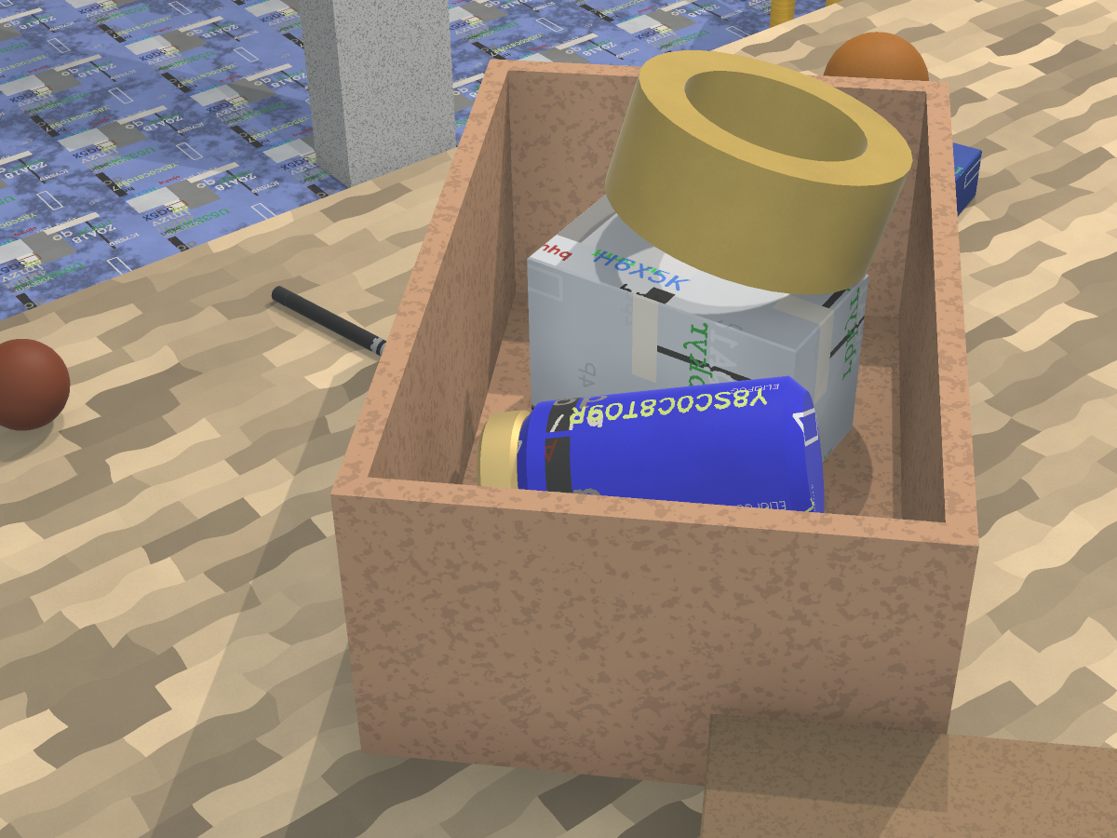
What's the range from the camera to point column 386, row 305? 863 millimeters
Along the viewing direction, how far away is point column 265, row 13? 2739 millimeters
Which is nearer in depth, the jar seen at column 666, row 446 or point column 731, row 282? The jar seen at column 666, row 446
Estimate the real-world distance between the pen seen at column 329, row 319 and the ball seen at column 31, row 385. 143 millimeters
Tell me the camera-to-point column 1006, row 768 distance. 574 millimeters
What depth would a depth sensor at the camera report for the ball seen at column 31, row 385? 766 millimeters
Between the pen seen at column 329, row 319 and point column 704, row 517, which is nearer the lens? Point column 704, row 517
